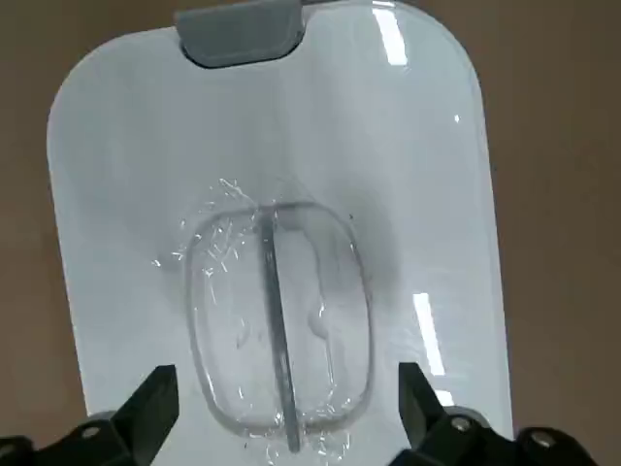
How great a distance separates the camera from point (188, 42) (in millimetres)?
179

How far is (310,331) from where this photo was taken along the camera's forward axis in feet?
0.642

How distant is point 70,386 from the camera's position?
20.4 centimetres

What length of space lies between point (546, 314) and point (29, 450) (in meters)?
0.217

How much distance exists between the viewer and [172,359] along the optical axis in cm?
20.0

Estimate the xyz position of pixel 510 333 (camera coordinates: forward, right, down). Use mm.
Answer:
(193, 103, 51)

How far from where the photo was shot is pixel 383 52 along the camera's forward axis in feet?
0.601

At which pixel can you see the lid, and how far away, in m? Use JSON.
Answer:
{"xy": [126, 243], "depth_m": 0.196}

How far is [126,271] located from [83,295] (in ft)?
0.090

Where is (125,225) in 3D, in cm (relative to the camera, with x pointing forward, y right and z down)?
(19.6, -9.7, -0.5)

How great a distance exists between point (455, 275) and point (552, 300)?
53mm

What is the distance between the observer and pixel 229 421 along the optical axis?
20.2cm

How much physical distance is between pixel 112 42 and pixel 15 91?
59 millimetres

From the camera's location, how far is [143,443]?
0.112 meters

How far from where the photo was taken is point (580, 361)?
194 millimetres

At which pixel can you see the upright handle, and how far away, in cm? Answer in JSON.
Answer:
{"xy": [277, 330], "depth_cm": 19.7}
